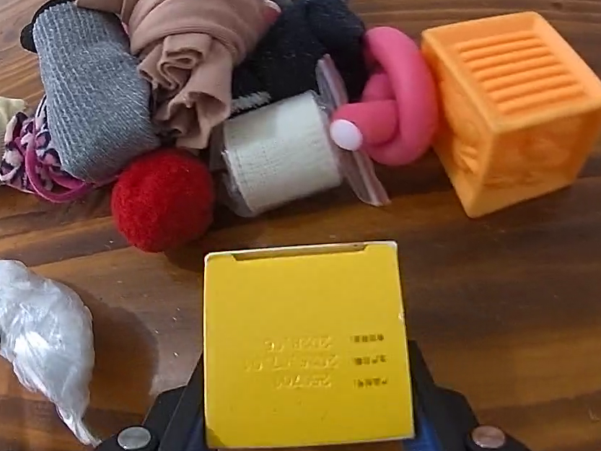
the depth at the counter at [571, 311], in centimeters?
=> 14.2 cm, roughly.
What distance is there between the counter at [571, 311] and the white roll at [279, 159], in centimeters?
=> Close to 12.1 cm.
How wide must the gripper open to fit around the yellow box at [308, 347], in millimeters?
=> 43 mm or so.
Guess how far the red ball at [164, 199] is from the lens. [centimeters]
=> Maybe 15.4 cm.
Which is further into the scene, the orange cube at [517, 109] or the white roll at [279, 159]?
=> Probably the white roll.
